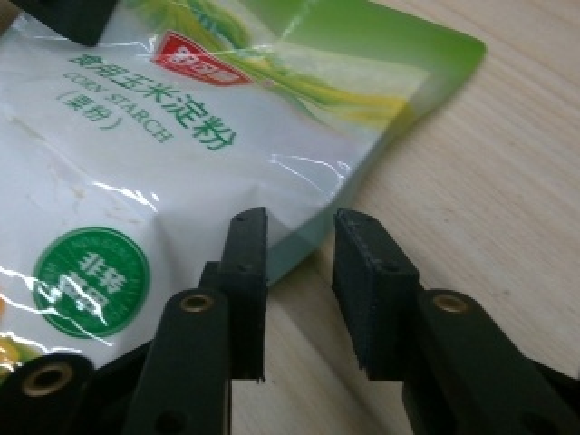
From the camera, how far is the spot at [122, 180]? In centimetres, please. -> 8.7 cm
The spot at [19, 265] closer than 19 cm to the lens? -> yes
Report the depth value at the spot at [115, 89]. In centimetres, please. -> 10.5 cm
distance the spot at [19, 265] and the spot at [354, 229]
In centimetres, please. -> 7.2 cm
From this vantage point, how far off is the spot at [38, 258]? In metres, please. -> 0.079 m
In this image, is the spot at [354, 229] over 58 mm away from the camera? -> yes
